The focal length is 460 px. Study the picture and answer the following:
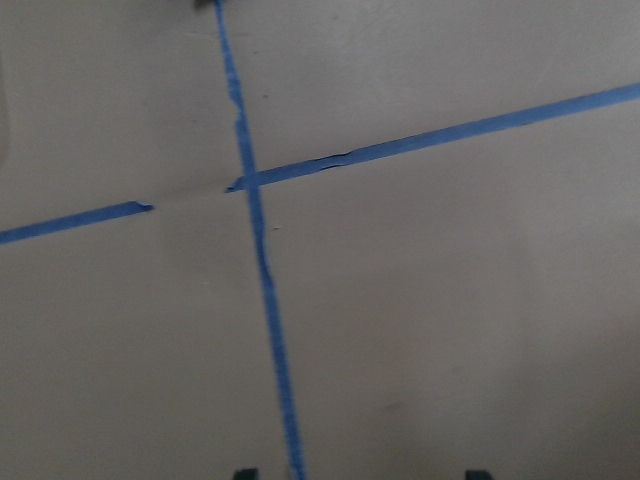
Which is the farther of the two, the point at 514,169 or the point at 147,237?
the point at 147,237

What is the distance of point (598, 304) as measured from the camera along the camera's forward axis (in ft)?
0.98

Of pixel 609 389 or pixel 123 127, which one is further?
pixel 123 127

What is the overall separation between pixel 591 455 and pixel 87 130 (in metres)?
0.41

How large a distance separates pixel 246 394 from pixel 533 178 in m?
0.24

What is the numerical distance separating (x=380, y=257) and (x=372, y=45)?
15.0cm

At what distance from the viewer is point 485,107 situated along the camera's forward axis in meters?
0.32

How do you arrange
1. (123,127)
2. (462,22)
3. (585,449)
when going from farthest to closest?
(123,127) > (462,22) > (585,449)

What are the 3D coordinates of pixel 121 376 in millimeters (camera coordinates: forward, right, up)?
(328, -142, -98)

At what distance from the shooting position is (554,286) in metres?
0.30

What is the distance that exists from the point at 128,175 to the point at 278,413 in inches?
7.92

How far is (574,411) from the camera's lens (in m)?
0.29

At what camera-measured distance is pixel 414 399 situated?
1.005ft

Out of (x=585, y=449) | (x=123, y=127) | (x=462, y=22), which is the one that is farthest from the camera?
(x=123, y=127)

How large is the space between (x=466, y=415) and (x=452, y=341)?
1.90 inches

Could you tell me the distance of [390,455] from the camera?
1.001 feet

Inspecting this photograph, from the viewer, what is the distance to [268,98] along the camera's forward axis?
33.2 cm

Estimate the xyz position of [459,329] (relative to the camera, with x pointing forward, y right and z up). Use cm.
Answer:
(30.6, 9.2, -6.0)

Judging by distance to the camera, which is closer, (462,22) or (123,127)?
(462,22)

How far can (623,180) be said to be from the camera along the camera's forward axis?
302mm

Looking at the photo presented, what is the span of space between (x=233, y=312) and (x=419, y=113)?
7.44 inches

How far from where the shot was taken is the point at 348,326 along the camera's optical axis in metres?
0.31

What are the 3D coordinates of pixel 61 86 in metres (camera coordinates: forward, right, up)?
(0.350, -0.197, 0.115)
